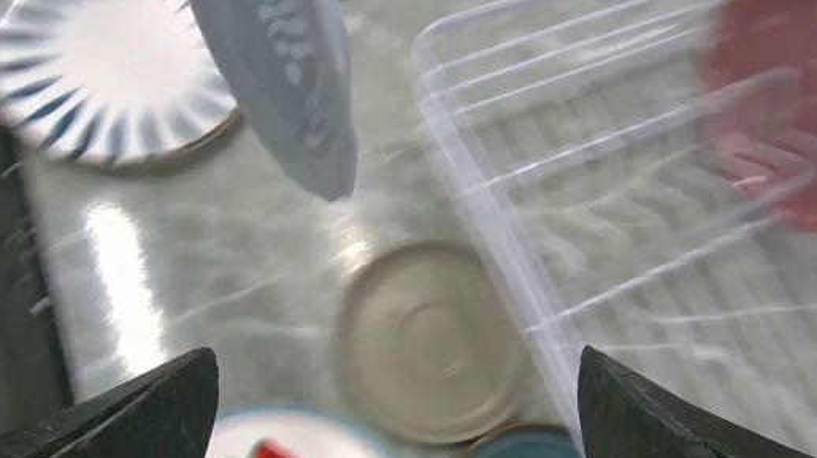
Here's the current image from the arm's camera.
**If the robot shifts sideways to the camera's left, does it go toward or away from the dish rack at (603, 211)?**
away from

**Which half of the photo would a careless crop have to discard to lose the part of the dish rack at (603, 211), left or right?**
right

**With columns numbered from the right edge, is the column shift that would bring the pink dotted plate at (814, 19) to the centre positive or negative?**
positive

